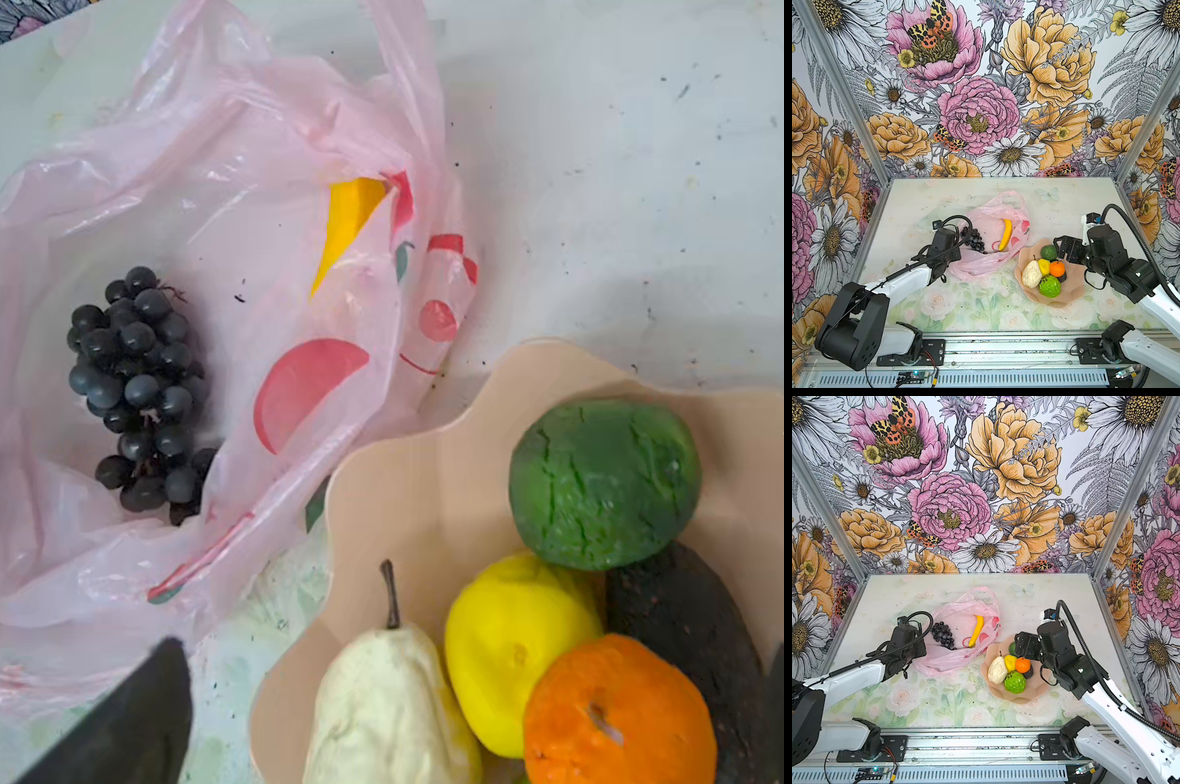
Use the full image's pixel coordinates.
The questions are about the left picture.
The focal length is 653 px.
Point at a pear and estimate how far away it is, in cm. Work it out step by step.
Location: (388, 732)
Edge pixels: (314, 710), (461, 710)
Size in the image = 461 - 314 = 147 px
Real size ≈ 5.0 cm
Distance = focal length · real size / size in the image = 653 · 5.0 / 147 = 22.2 cm
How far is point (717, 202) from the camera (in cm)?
32.1
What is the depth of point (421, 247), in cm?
29.4
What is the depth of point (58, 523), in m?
0.371
